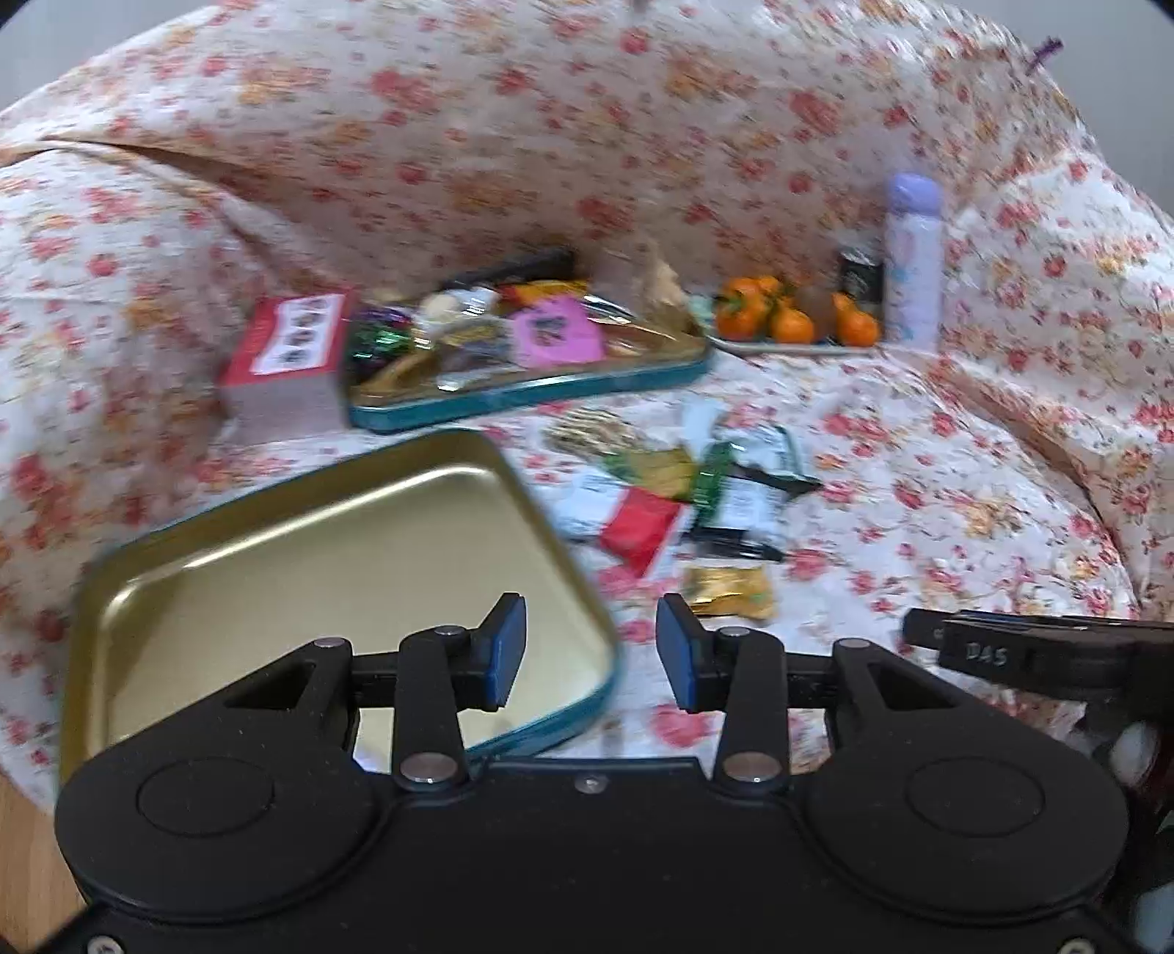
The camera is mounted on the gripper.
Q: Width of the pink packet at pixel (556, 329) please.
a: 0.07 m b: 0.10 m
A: a: 0.07 m
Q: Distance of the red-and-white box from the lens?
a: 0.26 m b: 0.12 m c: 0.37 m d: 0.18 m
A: c: 0.37 m
